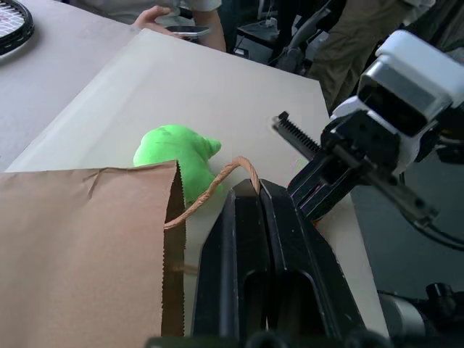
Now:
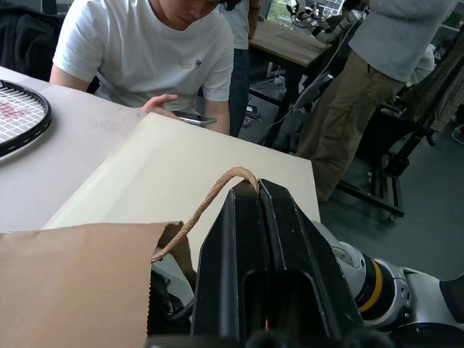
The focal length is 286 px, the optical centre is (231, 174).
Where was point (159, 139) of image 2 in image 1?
[157, 53]
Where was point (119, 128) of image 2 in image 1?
[112, 41]
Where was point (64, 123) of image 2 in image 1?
[49, 33]
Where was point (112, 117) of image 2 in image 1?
[102, 30]
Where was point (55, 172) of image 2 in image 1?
[47, 79]
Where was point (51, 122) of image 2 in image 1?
[34, 30]
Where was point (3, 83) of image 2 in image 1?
out of view
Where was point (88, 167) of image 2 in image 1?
[83, 76]
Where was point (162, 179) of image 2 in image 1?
[166, 90]
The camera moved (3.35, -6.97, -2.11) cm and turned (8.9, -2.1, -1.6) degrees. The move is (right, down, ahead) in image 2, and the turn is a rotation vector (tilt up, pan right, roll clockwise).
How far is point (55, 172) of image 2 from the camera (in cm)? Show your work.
Match in image 1: (47, 79)
Lens distortion: small
Corrected for the turn = (47, 79) rotated by (-8.9, 2.1, 1.6) degrees = (70, 123)
Shift in y = 123 - 172 = -49 px
Pixels from centre = 123 - 174 = -51 px
Depth = (focal length · move down - pixels from centre · move ahead) / shift = (286 · (-6.97) - (-51) · (-2.11)) / (-49) = (-1993.42 - 107.61) / (-49) = -2101.03 / (-49) = 42.9 cm
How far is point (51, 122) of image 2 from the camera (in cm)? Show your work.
Match in image 1: (34, 30)
Lens distortion: too large to triangulate
Estimated depth ≈ 51.0 cm
